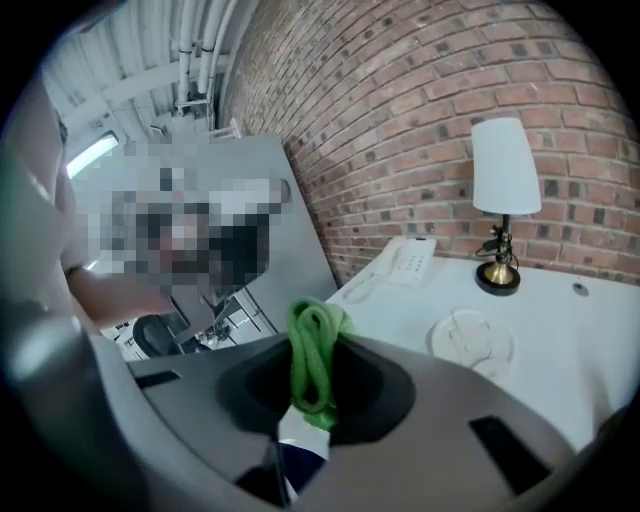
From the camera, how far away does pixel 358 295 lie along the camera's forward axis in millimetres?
476

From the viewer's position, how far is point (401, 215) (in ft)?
1.721

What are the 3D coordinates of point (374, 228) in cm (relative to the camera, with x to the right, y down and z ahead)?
(23.9, -12.5, 65.3)

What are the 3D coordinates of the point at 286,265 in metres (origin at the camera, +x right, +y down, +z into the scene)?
(-0.189, 0.051, 0.799)

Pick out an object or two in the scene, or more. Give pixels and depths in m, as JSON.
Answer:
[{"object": "cloth", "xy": [309, 375], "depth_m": 0.084}]

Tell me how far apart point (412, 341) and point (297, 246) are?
694 millimetres

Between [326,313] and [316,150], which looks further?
[316,150]

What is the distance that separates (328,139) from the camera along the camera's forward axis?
22.41 inches

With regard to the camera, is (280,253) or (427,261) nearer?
(427,261)

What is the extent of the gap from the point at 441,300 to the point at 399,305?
4.49 inches

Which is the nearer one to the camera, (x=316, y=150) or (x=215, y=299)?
(x=215, y=299)

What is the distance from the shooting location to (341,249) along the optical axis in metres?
0.920

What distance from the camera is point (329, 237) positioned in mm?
949

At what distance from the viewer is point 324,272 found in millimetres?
968

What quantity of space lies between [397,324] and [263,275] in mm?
622

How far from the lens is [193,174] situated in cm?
47.8

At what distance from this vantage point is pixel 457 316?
0.876 ft

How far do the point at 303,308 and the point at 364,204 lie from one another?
625 mm
